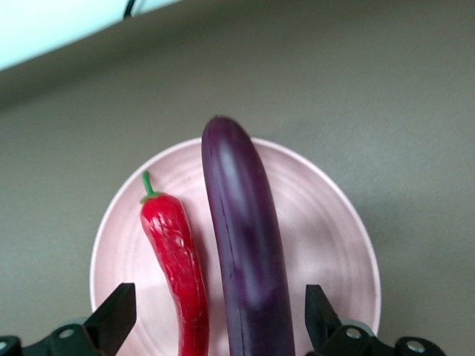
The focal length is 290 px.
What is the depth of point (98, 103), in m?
0.262
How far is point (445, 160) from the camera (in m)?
0.192
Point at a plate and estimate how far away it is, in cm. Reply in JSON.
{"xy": [329, 252], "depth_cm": 19.5}
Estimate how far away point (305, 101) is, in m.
0.218
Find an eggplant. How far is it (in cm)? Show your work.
Pixel: (236, 182)
Endpoints: (216, 241), (279, 232)
Size in pixels = √((279 − 216)² + (241 − 232)²) = 64 px
Physical size ≈ 3.6 cm
Distance = focal length × physical size ÷ size in pixels = 290 × 3.6 ÷ 64 = 16.3 cm
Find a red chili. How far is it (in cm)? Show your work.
Pixel: (165, 225)
Endpoints: (161, 267), (197, 257)
Size in pixels = √((197 − 161)² + (267 − 257)²) = 37 px
Physical size ≈ 2.5 cm
Distance = focal length × physical size ÷ size in pixels = 290 × 2.5 ÷ 37 = 19.6 cm
